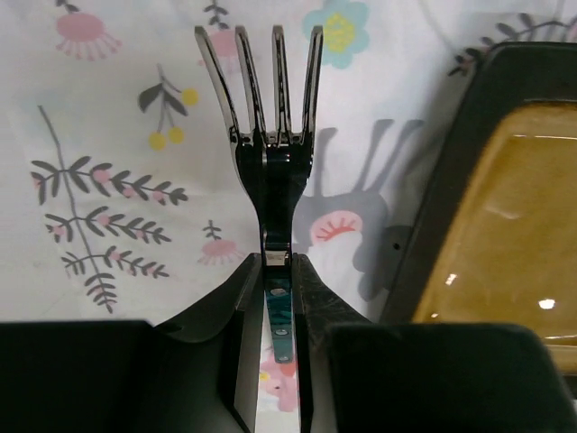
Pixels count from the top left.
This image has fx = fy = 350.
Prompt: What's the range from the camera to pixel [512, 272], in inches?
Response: It's about 7.9 in away.

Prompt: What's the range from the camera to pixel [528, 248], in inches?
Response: It's about 7.6 in away.

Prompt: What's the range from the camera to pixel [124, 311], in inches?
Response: It's about 8.2 in away.

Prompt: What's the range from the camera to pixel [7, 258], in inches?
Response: It's about 7.4 in away.

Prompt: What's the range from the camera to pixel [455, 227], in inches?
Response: It's about 6.9 in away.

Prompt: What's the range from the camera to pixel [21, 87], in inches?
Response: It's about 5.8 in away.

